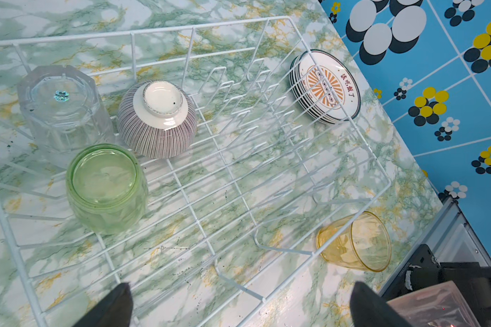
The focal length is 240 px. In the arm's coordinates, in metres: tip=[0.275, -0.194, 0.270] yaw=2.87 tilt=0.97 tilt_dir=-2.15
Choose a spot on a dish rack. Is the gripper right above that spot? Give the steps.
Dish rack: pixel (217, 247)
Going straight down, the gripper lands at: (157, 282)
Offset right in the picture ≈ 0.079 m
Offset up in the picture ≈ 0.044 m
Picture right, in the arm's axes = (cos(yaw), sin(yaw)) = (cos(2.87), sin(2.87)) = (-0.963, 0.268)
Picture up, in the arm's axes = (-sin(yaw), cos(yaw)) = (-0.268, -0.963)
Move = offset right · picture right + offset up · picture up = 0.079 · (-0.963, 0.268) + 0.044 · (-0.268, -0.963) = (-0.088, -0.021) m
Goal = tip + move = (0.275, -0.194) + (-0.088, -0.021) = (0.187, -0.215) m
Distance to move = √((-0.088)² + (-0.021)²) = 0.090 m
Lined up (within 0.02 m)? 0.090 ≥ 0.02, so no
